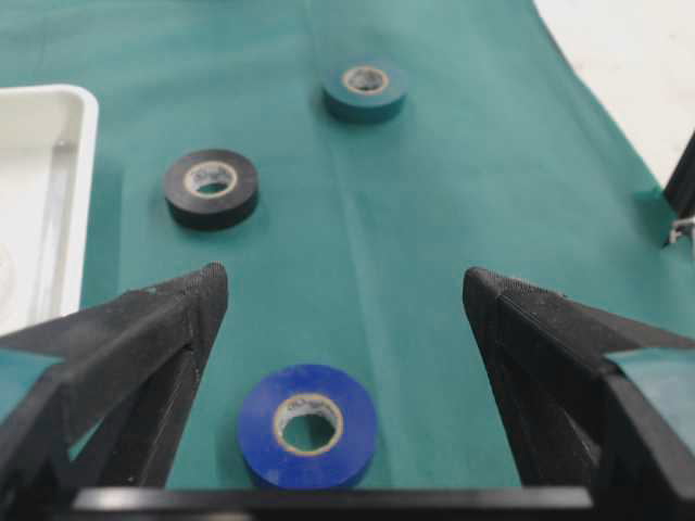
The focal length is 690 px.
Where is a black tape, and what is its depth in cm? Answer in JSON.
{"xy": [211, 185], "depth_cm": 51.5}
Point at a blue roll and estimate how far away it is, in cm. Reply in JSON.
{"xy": [302, 390], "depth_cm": 38.4}
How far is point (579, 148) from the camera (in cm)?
56.1
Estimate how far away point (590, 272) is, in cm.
47.1
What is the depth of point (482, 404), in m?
0.40
